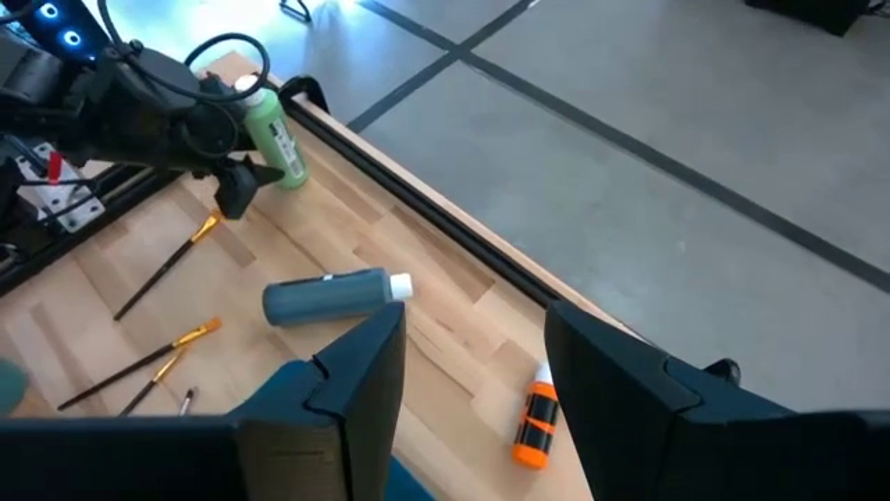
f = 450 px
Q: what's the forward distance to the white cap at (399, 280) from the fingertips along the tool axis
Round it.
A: roughly 0.37 meters
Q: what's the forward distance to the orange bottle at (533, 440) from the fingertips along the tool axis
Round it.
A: roughly 0.24 meters
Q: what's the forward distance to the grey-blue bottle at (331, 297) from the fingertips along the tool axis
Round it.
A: roughly 0.35 meters
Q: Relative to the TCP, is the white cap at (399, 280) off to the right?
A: no
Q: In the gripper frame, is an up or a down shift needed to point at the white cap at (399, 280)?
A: down
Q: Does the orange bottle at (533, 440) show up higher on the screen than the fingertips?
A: no
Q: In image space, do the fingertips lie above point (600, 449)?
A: yes
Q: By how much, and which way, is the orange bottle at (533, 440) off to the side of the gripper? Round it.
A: 0.07 meters to the right
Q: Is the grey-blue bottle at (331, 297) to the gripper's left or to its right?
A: left
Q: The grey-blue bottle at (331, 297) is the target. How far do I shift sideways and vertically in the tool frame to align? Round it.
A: 0.13 meters to the left, then 0.17 meters down
